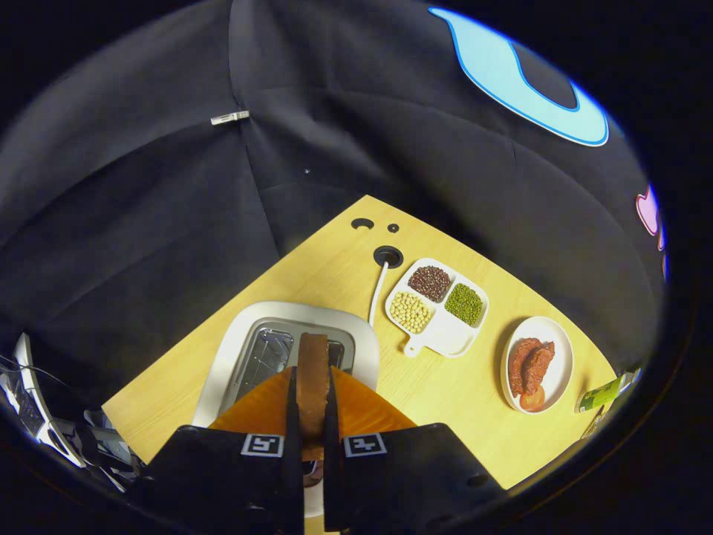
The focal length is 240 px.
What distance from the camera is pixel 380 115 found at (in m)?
0.422

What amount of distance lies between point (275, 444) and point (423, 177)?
55.3 centimetres

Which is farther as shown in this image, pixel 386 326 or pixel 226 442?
pixel 386 326

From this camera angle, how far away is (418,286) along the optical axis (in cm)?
40.6

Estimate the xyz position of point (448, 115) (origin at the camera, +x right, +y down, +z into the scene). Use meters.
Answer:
(0.185, -0.317, 0.339)

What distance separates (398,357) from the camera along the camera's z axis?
1.097 feet

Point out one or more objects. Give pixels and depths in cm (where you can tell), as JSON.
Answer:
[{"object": "white oval plate", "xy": [558, 357]}, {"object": "white divided dish", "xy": [439, 338], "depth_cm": 34.5}, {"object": "white cord", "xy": [377, 293]}, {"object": "yellow wooden table", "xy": [450, 401], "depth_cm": 28.9}, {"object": "tomato slice", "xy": [532, 400]}, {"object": "white toaster", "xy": [227, 364], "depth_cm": 15.6}]

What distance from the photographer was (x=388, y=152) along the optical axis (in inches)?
19.47

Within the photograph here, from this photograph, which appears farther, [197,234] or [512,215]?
[197,234]

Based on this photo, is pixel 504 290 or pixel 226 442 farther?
pixel 504 290

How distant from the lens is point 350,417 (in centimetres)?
8.5

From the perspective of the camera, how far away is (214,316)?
0.349 meters

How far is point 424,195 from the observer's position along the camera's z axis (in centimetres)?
52.6

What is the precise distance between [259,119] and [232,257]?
0.536 metres

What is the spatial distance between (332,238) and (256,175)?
43.4cm

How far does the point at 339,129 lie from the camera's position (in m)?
0.514

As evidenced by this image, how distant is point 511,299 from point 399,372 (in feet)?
0.950

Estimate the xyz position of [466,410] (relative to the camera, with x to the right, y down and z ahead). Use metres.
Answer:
(0.178, 0.238, 0.278)
